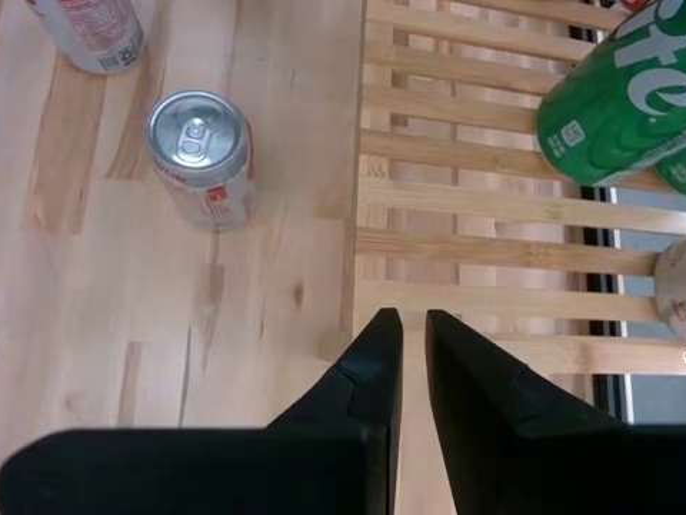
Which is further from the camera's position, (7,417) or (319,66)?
(319,66)

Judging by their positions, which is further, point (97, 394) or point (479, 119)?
point (97, 394)

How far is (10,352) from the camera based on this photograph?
0.36 meters

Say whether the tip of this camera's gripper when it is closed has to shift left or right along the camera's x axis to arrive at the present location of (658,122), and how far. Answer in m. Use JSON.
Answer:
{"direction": "right", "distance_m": 0.115}

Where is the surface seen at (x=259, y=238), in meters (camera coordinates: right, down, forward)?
(-0.069, -0.016, 0.397)

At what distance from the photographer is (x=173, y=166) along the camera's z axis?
27.8 centimetres

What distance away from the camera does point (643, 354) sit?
0.24 metres

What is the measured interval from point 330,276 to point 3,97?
29.7 cm

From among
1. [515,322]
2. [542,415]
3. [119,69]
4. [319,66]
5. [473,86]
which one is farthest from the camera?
[319,66]

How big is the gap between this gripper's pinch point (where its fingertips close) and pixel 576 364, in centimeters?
17.3

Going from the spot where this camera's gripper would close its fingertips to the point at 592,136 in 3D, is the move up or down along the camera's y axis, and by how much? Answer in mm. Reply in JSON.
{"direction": "up", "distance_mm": 76}

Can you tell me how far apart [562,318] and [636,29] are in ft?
0.46

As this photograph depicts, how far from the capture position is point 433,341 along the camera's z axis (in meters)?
0.09

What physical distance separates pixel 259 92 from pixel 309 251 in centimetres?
15.1

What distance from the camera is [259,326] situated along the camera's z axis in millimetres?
383

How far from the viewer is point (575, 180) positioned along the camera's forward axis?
250 mm

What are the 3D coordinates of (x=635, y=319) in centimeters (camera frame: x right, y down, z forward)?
(16.3, 3.5, 24.7)

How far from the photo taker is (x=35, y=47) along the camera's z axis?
399 mm

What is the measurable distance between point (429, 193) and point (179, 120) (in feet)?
0.51

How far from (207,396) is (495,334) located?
234mm

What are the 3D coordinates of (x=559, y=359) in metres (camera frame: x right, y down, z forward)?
(0.115, 0.054, 0.238)

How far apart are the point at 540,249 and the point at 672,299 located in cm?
7.4

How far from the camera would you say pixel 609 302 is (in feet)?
0.81

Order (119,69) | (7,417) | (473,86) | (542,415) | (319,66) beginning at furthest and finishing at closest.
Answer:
1. (319,66)
2. (119,69)
3. (7,417)
4. (473,86)
5. (542,415)

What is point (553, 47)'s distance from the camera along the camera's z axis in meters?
0.28

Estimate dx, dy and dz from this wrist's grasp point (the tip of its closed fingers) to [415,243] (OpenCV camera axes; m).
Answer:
(0.019, -0.025, 0.131)

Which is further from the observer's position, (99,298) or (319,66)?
(319,66)
